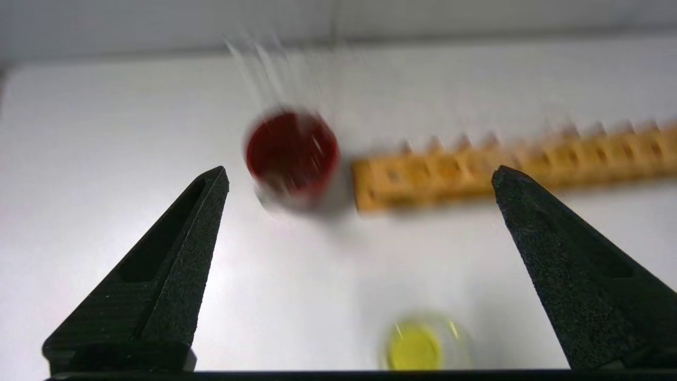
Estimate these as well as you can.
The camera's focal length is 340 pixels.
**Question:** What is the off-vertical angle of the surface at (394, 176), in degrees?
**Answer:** ~87°

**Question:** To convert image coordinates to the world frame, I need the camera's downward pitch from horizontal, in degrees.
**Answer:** ~74°

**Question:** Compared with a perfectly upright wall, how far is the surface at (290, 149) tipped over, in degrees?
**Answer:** ~31°

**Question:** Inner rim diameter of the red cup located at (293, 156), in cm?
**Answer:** ~7.2 cm

